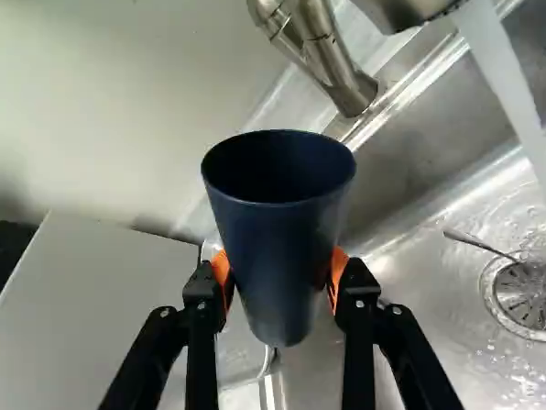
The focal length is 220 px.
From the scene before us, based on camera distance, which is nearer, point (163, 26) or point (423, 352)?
point (423, 352)

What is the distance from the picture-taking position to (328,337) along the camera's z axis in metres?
0.358

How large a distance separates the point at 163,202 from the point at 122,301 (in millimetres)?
230

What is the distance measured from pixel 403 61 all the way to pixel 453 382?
44.6 centimetres

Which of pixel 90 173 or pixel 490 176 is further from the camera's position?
pixel 90 173

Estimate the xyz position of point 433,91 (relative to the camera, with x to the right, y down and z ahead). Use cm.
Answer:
(19.4, -13.7, 26.1)

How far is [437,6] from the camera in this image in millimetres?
68

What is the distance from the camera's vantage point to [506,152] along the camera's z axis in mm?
314

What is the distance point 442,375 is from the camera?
0.278 feet

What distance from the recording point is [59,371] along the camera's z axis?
0.296 metres

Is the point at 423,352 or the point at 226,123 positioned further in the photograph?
the point at 226,123

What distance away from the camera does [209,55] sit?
341mm

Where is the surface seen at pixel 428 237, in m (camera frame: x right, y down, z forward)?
(0.274, 0.057, 0.378)

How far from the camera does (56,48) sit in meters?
0.306

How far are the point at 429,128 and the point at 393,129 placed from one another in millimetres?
50

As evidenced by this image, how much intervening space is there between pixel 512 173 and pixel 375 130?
0.229 metres

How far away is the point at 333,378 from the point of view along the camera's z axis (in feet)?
1.023
